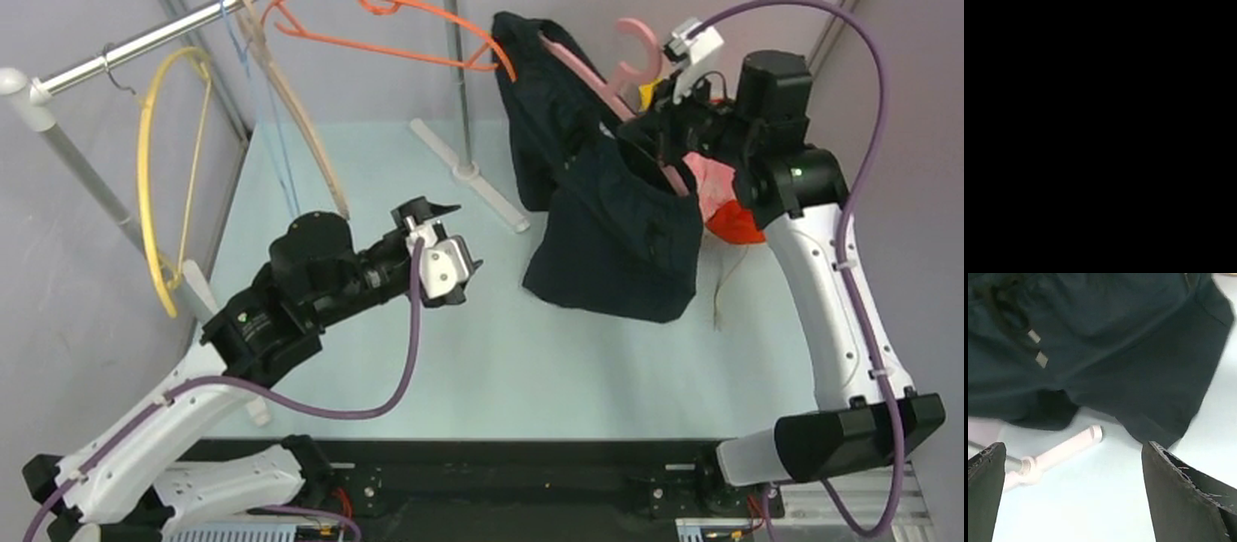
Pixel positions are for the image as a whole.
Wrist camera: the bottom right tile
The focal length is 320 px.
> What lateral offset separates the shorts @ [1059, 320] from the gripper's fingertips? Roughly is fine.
left 15 millimetres
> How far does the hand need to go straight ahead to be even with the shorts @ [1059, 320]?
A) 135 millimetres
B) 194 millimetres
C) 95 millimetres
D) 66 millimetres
B
